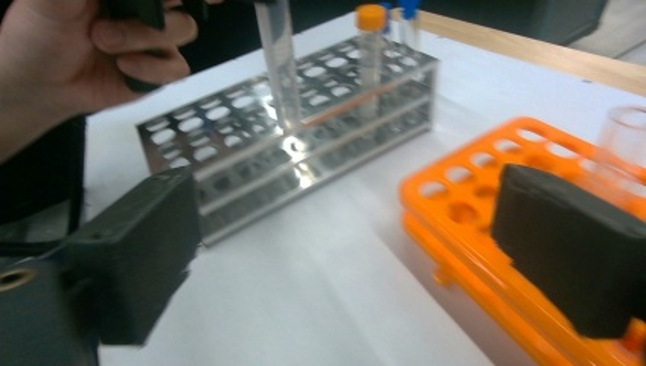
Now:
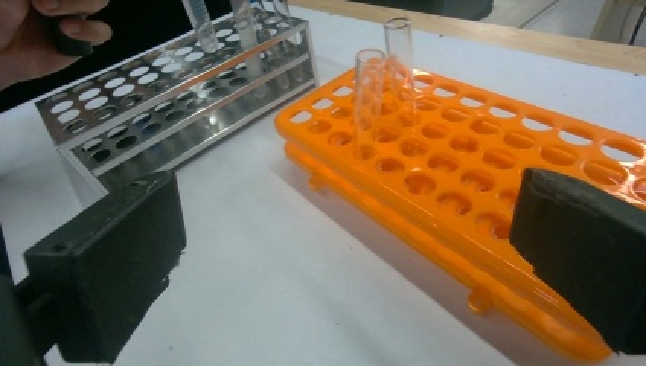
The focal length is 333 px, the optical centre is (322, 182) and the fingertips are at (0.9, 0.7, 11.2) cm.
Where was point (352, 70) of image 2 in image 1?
[497, 133]
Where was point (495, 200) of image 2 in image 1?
out of view
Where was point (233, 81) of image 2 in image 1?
[343, 121]
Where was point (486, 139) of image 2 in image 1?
out of view
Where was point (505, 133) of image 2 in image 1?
out of view
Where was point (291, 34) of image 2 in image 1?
[418, 73]
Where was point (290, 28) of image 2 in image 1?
[417, 66]
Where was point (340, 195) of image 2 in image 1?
[473, 299]
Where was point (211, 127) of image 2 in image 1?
[310, 170]
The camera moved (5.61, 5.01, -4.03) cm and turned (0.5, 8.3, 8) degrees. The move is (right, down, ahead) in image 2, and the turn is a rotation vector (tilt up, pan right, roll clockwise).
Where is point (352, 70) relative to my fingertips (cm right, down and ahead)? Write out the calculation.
Same point in image 1: (497, 133)
Lens distortion: small
Corrected for the turn = (497, 133) rotated by (-0.5, -8.3, -8) degrees = (432, 120)
Shift in x = 432 - 352 = 80 px
Pixels from centre = 432 - 322 = 110 px
Depth = (focal length * move right - pixels from centre * move ahead) / shift = (333 * 5.61 - 110 * (-4.03)) / 80 = (1868.13 - (-443.3)) / 80 = 2311.43 / 80 = 28.9 cm
Right of the camera = (x - centre x) * depth / focal length = (352 - 322) * 28.9 / 333 = 2.6 cm
Down from the camera = (y - centre y) * depth / focal length = (70 - 182) * 28.9 / 333 = -9.7 cm
Offset = (right, down, depth) - fingertips = (2.6, -9.7, 28.9) - (0.9, 0.7, 11.2) = (1.7, -10.4, 17.7) cm
Between the fingers? no
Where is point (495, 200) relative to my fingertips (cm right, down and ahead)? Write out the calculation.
Same point in image 1: out of view, so can't triangulate
Estimated depth ≈ 17.3 cm
Right of the camera = (x - centre x) * depth / focal length = (495 - 322) * 17.3 / 333 = 9.0 cm
Down from the camera = (y - centre y) * depth / focal length = (200 - 182) * 17.3 / 333 = 0.9 cm
Offset = (right, down, depth) - fingertips = (9.0, 0.9, 17.3) - (0.9, 0.7, 11.2) = (8.1, 0.2, 6.1) cm
Between the fingers? no
